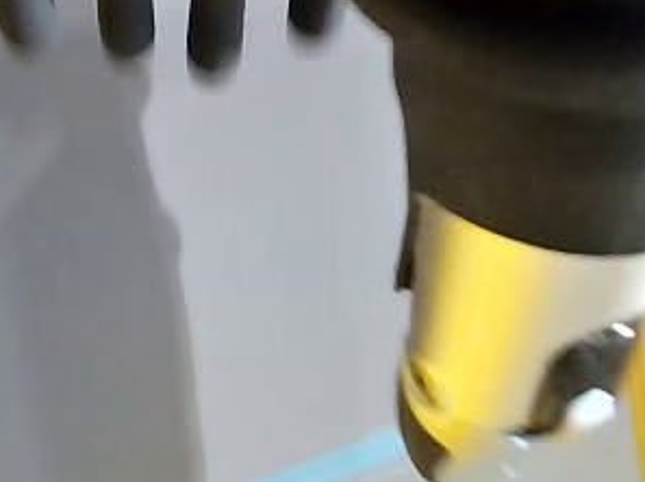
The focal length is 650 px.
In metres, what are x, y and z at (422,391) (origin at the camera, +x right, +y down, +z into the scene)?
(0.015, 0.024, 0.115)

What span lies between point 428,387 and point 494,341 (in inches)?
0.80

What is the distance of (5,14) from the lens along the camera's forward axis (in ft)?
0.479

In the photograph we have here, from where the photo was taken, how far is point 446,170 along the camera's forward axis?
0.277ft

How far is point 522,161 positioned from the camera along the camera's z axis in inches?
2.91

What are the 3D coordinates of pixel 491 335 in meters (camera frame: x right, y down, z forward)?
(0.022, 0.012, 0.096)

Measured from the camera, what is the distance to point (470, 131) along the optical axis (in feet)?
0.247

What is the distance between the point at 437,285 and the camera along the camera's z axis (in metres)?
0.097

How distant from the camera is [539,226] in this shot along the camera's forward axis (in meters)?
0.077

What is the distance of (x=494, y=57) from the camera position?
0.205ft

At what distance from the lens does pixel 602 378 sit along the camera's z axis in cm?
10.0

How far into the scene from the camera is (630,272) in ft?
0.266

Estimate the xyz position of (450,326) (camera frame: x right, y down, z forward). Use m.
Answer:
(0.018, 0.012, 0.100)
